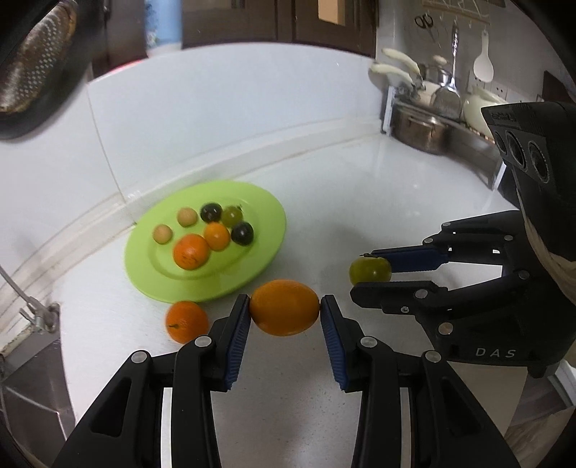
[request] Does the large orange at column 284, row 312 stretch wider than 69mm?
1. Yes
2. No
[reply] 2. No
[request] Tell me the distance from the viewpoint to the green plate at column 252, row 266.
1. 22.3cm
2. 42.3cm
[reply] 1. 22.3cm
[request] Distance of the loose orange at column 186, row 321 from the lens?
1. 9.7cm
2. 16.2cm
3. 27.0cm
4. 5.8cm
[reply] 2. 16.2cm
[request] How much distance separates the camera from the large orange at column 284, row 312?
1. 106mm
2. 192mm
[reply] 1. 106mm
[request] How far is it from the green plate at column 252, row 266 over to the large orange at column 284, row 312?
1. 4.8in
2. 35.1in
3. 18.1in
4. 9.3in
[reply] 1. 4.8in
